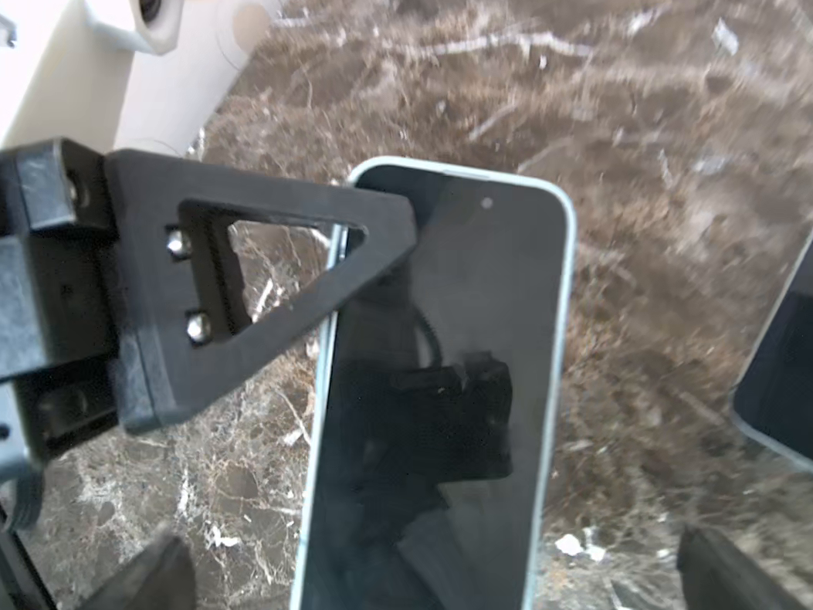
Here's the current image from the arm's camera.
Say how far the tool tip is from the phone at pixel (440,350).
68 millimeters

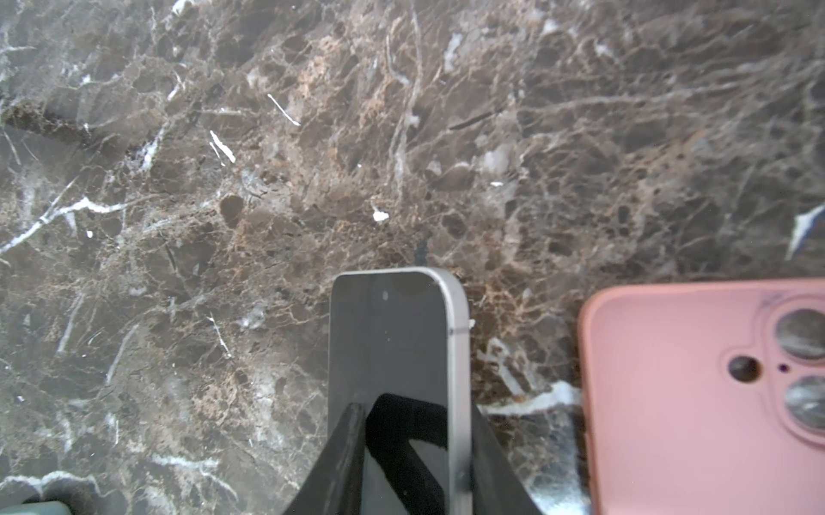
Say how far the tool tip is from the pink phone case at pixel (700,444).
88 millimeters

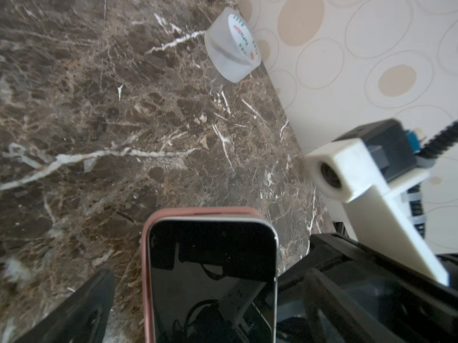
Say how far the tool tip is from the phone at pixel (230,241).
21 millimeters

